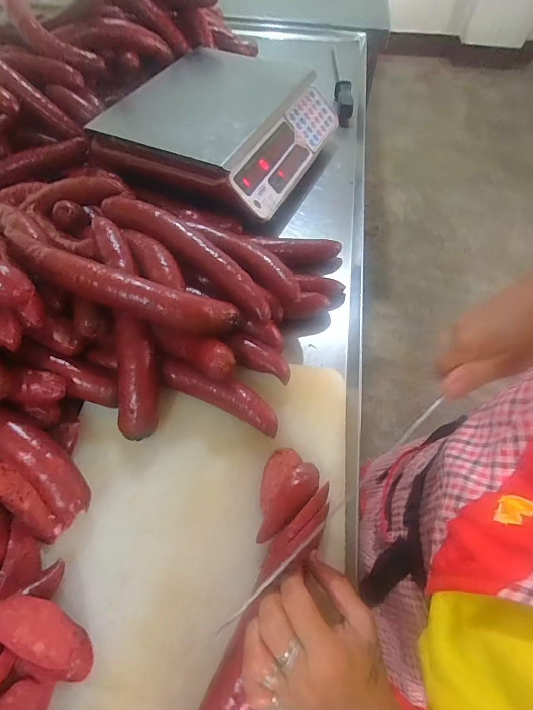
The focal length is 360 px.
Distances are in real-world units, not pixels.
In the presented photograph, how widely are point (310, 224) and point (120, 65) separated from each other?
0.464 m

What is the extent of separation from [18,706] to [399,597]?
1.116 feet

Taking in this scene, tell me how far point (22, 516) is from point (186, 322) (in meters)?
0.234

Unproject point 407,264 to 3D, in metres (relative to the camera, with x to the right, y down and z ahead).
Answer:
(0.683, -0.440, 1.759)

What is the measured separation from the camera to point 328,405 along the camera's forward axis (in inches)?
16.09

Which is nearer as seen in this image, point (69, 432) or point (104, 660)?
point (104, 660)

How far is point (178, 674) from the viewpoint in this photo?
287mm

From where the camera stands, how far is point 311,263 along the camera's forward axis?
0.554 metres

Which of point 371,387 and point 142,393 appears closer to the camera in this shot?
point 142,393

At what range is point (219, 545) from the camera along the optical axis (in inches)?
13.37

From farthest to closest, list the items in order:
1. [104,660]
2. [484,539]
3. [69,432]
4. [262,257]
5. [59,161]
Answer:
[59,161]
[262,257]
[69,432]
[104,660]
[484,539]

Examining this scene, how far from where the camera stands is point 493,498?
0.695 feet

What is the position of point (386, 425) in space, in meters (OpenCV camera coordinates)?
(0.434, 0.254, 1.317)

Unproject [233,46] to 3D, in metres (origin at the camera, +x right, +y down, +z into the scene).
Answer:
(-0.071, -0.668, 0.788)

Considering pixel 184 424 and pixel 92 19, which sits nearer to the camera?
pixel 184 424

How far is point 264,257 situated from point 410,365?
1130 mm

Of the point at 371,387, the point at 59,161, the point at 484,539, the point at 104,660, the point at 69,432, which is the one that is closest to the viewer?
the point at 484,539

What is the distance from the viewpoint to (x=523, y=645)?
0.168 m

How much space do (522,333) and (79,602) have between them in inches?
16.90

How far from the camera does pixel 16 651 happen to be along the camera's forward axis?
0.273m

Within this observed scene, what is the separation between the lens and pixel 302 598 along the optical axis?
25.5cm

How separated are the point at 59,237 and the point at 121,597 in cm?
41.4

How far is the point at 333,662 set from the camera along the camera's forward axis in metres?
0.232
